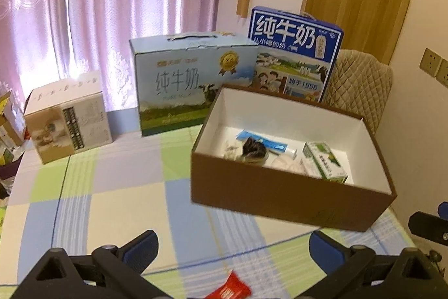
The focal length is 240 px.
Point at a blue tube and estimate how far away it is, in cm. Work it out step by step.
Pixel: (276, 146)
Opposite edges: (239, 133), (296, 153)
Size in pixels = √((296 - 239)² + (153 - 133)²) = 60 px
Actual size ≈ 14.1 cm
Depth = focal length × actual size / size in pixels = 240 × 14.1 / 60 = 56.4 cm
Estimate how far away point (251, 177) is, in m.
0.356
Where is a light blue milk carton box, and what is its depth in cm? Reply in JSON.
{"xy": [182, 71], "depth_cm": 46.0}
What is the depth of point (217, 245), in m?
0.376
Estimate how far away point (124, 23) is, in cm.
106.5
